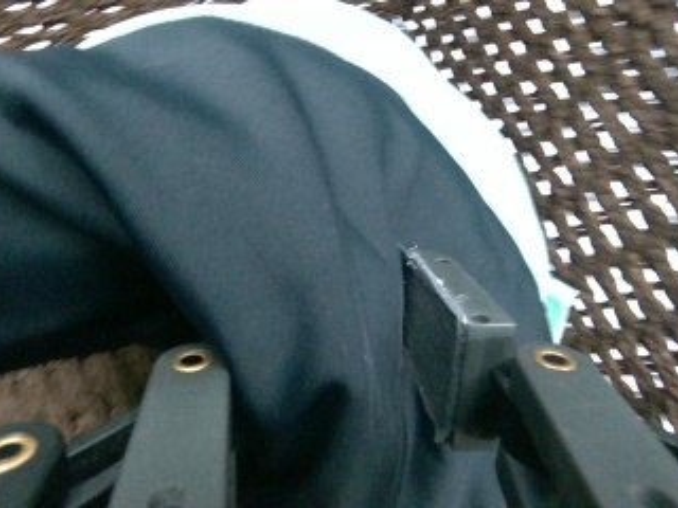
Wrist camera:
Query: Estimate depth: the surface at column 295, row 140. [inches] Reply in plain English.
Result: The surface at column 295, row 140 has a depth from the camera of 3.4 inches.
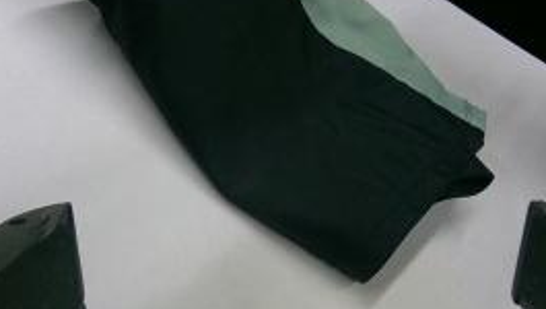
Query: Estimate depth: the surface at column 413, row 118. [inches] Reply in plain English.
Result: The surface at column 413, row 118 has a depth from the camera of 10.2 inches.
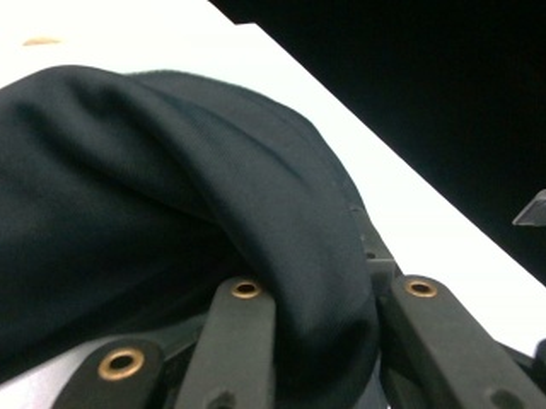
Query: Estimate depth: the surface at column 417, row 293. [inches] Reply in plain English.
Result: The surface at column 417, row 293 has a depth from the camera of 2.8 inches.
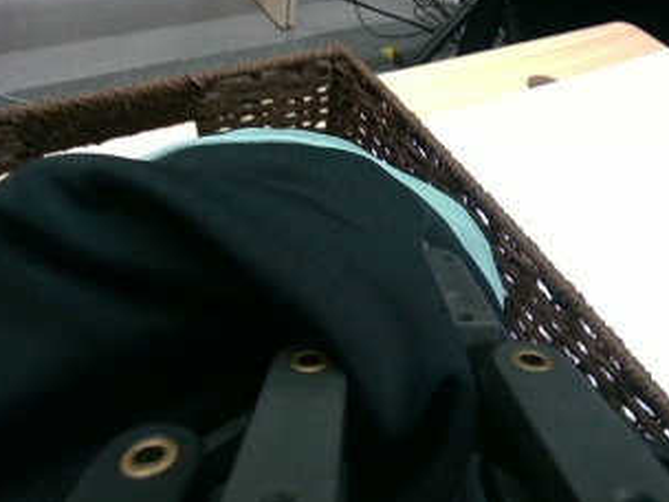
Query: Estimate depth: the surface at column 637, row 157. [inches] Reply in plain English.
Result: The surface at column 637, row 157 has a depth from the camera of 17.7 inches.
